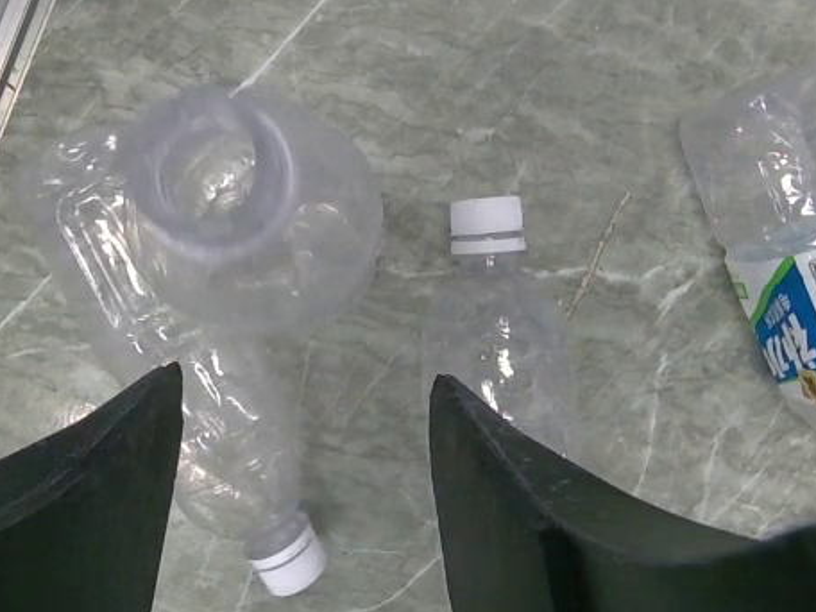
(1) Taking leftward in the camera view as positive, is the sideways position of the cap at (487, 226) minus that of the gripper negative or positive?
Solution: negative
(2) If the gripper needs to reach the bottle at (491, 330), does it go right or left from the camera's viewpoint?
Solution: right
(3) If a scanner read this picture from top to bottom, which of the cap at (487, 226) or the bottle at (491, 330) would get scanned last?
Solution: the bottle
